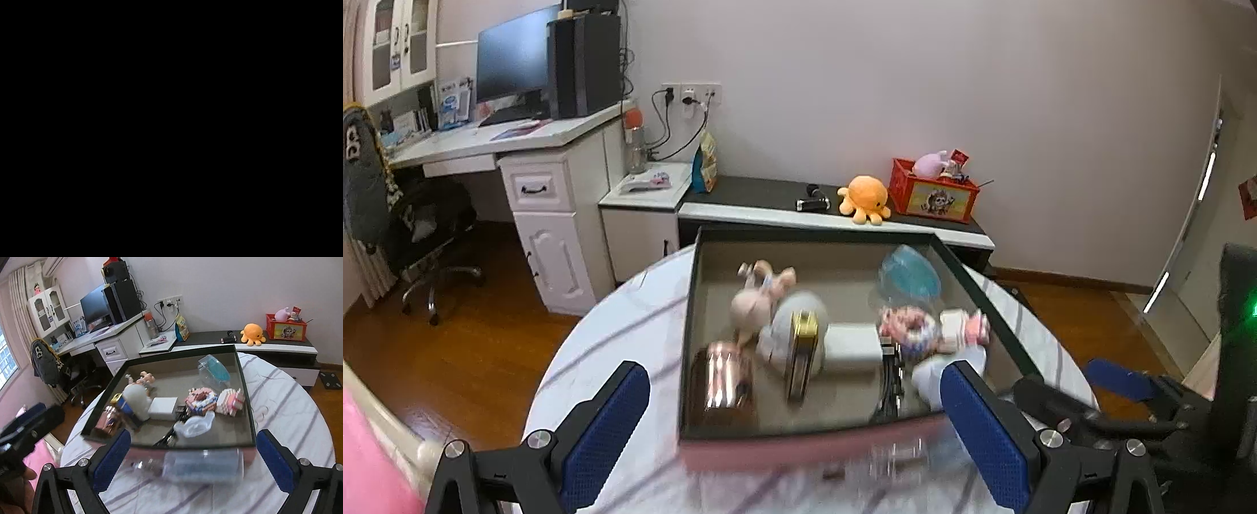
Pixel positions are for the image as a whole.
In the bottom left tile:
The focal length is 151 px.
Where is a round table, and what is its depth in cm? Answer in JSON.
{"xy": [281, 416], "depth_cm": 21.8}
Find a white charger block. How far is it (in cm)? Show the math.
Pixel: (163, 408)
Edge pixels: (162, 397), (162, 420)
Span in pixels = 420 − 397 = 23 px
Actual span ≈ 4.2 cm
Distance = focal length × actual span ÷ span in pixels = 151 × 4.2 ÷ 23 = 27.6 cm
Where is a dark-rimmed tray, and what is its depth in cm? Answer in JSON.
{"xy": [246, 391], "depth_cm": 20.6}
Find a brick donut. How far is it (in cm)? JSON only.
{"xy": [201, 400], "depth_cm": 25.7}
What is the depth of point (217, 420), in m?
0.241
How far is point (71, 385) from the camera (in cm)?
135.4
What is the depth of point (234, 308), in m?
1.146
